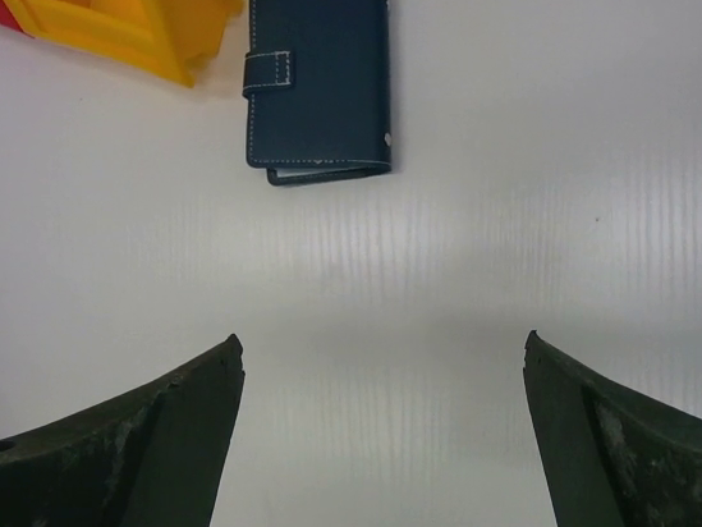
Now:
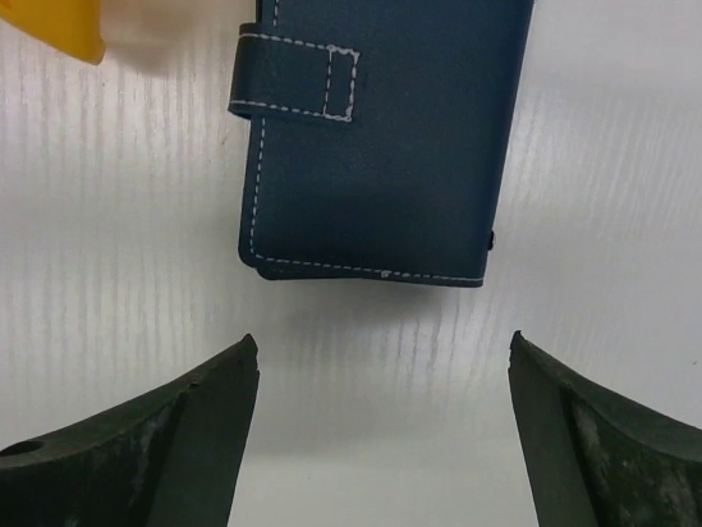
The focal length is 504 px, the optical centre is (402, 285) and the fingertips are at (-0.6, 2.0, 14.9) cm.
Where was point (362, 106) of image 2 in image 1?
[296, 75]
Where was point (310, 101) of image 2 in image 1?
[270, 79]
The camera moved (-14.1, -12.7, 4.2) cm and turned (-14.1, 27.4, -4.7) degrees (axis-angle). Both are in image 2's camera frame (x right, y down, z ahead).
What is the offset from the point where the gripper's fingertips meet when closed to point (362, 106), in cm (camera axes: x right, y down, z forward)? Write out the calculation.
Match in image 1: (296, 75)
Lens distortion: small
Without the rotation = (296, 75) rotated by (14.1, -27.4, 4.7) degrees = (-29, -211)
Shift in x = -29 - 362 = -391 px
Pixels from centre = -29 - 402 = -431 px
Depth = (focal length * move right - pixels from centre * move ahead) / shift = (504 * (-14.1) - (-431) * 4.2) / (-391) = (-7106.4 - (-1810.2)) / (-391) = -5296.2 / (-391) = 13.5 cm
Right of the camera = (x - centre x) * depth / focal length = (362 - 402) * 13.5 / 504 = -1.1 cm
Down from the camera = (y - centre y) * depth / focal length = (106 - 285) * 13.5 / 504 = -4.8 cm
From the fingertips = (right, down, depth) - fingertips = (-1.1, -4.8, 13.5) - (-0.6, 2.0, 14.9) = (-0.5, -6.8, -1.4) cm
Between the fingers? no
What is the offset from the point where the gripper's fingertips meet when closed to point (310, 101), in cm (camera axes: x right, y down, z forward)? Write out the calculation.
Match in image 1: (270, 79)
Lens distortion: small
Without the rotation = (270, 79) rotated by (14.1, -27.4, 4.7) degrees = (-81, -223)
Shift in x = -81 - 310 = -391 px
Pixels from centre = -81 - 402 = -483 px
Depth = (focal length * move right - pixels from centre * move ahead) / shift = (504 * (-14.1) - (-483) * 4.2) / (-391) = (-7106.4 - (-2028.6)) / (-391) = -5077.8 / (-391) = 13.0 cm
Right of the camera = (x - centre x) * depth / focal length = (310 - 402) * 13.0 / 504 = -2.4 cm
Down from the camera = (y - centre y) * depth / focal length = (101 - 285) * 13.0 / 504 = -4.7 cm
From the fingertips = (right, down, depth) - fingertips = (-2.4, -4.7, 13.0) - (-0.6, 2.0, 14.9) = (-1.8, -6.7, -1.9) cm
Between the fingers? no
